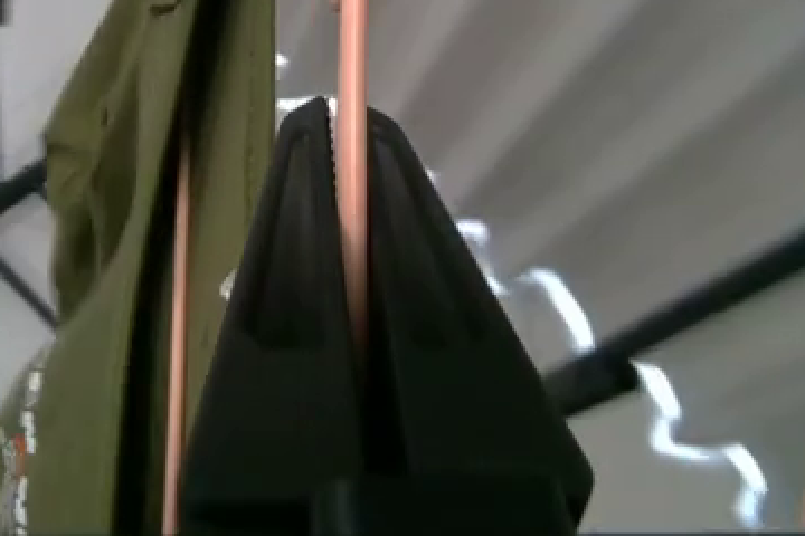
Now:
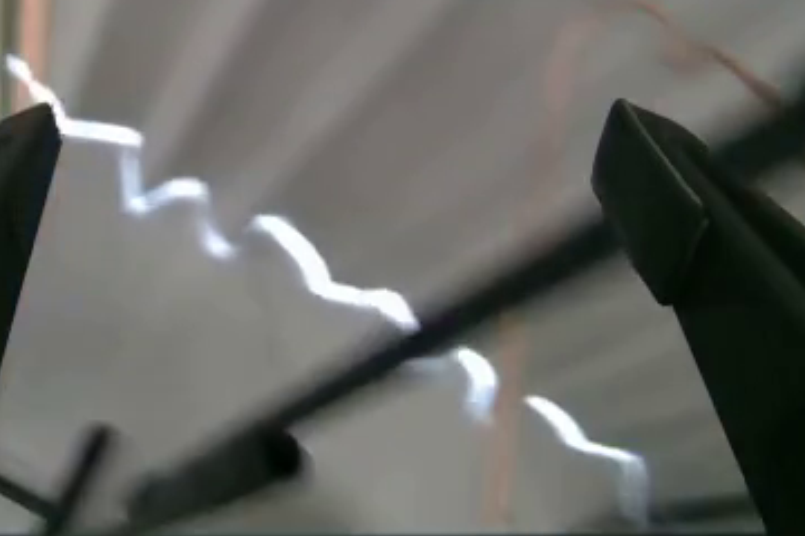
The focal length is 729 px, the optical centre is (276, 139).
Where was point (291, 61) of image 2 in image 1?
[595, 123]
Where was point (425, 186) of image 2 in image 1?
[716, 259]
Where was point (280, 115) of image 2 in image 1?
[575, 171]
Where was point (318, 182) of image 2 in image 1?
[602, 240]
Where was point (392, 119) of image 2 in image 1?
[689, 188]
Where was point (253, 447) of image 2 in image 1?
[595, 367]
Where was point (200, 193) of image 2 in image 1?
[481, 237]
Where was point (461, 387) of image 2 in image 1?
[727, 483]
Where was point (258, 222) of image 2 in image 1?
[532, 272]
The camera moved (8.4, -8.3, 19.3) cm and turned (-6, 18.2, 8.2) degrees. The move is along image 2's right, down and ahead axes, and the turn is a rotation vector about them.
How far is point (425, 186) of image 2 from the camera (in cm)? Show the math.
In image 1: (716, 259)
Lens distortion: small
Without the rotation = (716, 259) rotated by (6, -18.2, -8.2) degrees = (447, 131)
Shift in y = 131 − 186 = -55 px
Pixels from centre = 131 − 139 = -8 px
Depth = (focal length × move down − pixels from centre × move ahead) / shift = (729 × (-8.3) − (-8) × 19.3) / (-55) = (-6050.7 − (-154.4)) / (-55) = -5896.3 / (-55) = 107.2 cm
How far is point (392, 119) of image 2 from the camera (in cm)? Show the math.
In image 1: (689, 188)
Lens distortion: small
Without the rotation = (689, 188) rotated by (6, -18.2, -8.2) degrees = (420, 73)
Shift in y = 73 − 119 = -46 px
Pixels from centre = 73 − 139 = -66 px
Depth = (focal length × move down − pixels from centre × move ahead) / shift = (729 × (-8.3) − (-66) × 19.3) / (-46) = (-6050.7 − (-1273.8)) / (-46) = -4776.9 / (-46) = 103.8 cm
